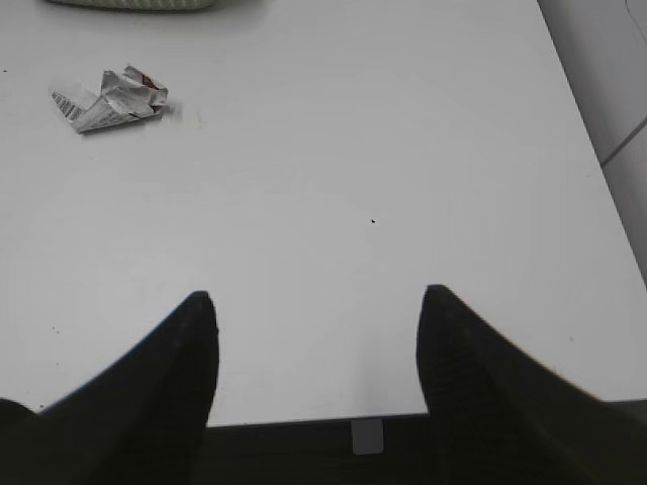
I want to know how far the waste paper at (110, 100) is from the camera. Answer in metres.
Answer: about 0.375 metres
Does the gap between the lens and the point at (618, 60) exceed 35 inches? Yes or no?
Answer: no
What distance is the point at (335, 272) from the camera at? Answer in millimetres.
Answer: about 338 millimetres
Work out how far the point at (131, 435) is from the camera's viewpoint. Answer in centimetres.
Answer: about 6.8 centimetres
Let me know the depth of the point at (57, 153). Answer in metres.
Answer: about 0.375 metres
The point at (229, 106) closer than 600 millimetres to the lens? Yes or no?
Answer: yes
